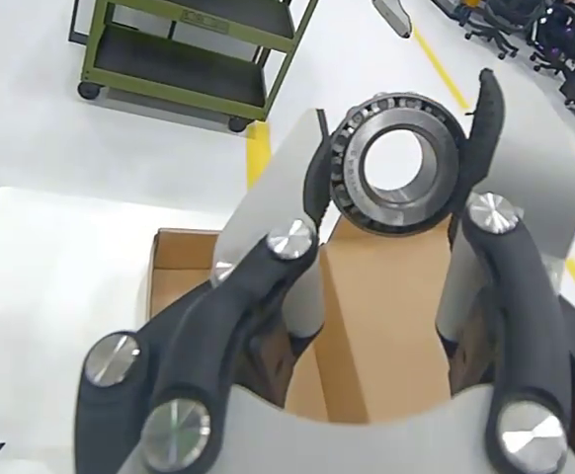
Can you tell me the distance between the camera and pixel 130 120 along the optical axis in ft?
5.626

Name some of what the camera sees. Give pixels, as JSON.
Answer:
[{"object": "bearing", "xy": [400, 173]}]

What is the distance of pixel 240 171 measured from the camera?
172.7cm

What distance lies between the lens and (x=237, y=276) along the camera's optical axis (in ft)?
0.289

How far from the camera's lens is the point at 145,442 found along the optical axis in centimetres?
6.8

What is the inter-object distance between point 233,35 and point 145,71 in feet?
1.210

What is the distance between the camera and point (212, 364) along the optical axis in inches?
2.99

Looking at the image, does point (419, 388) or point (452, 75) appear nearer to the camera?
point (419, 388)

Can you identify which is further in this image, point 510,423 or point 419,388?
point 419,388

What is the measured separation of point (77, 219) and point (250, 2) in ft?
4.131

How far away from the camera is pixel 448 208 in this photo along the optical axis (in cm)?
12.1

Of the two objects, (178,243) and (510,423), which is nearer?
(510,423)

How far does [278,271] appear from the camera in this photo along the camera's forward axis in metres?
0.089

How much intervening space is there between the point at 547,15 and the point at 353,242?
401.4 centimetres

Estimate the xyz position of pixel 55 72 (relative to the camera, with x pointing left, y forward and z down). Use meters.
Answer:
(0.833, 1.744, -0.581)

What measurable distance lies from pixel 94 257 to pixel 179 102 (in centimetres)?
133.5

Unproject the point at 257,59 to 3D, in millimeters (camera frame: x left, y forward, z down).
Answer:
(148, 1911, -719)

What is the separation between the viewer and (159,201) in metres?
1.538
